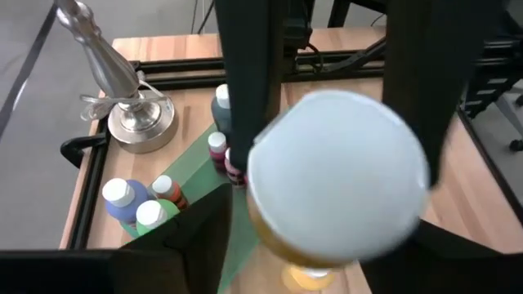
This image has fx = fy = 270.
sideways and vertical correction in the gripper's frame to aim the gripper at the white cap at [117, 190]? left: 17.3 centimetres, then down: 8.7 centimetres
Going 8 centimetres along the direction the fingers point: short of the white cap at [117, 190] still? yes
